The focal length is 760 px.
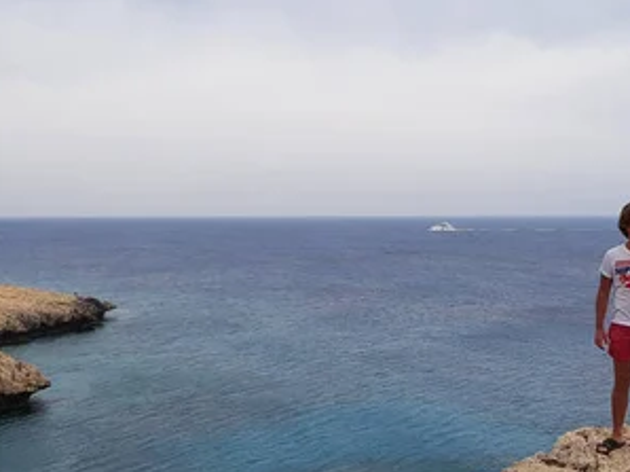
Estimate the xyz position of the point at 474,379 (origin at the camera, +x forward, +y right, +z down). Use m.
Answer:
(58.97, 12.38, 11.24)

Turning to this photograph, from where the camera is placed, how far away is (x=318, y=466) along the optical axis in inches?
1549

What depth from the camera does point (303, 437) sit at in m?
44.7

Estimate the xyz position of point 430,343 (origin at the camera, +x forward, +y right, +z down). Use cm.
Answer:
(7484, 1132, 1071)

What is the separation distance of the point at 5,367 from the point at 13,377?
114 cm

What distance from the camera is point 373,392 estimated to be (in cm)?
5537

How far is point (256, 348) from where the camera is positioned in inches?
2879

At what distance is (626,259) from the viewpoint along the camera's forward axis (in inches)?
531

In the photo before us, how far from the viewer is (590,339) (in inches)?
2998

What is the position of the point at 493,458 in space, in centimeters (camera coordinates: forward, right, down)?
(4003, 944, 1179)

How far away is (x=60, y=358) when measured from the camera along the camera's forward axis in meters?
69.4

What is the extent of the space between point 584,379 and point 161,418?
106ft

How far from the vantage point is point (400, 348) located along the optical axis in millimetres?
72981

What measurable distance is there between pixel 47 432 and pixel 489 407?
28518 millimetres

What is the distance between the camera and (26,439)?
45.5 meters
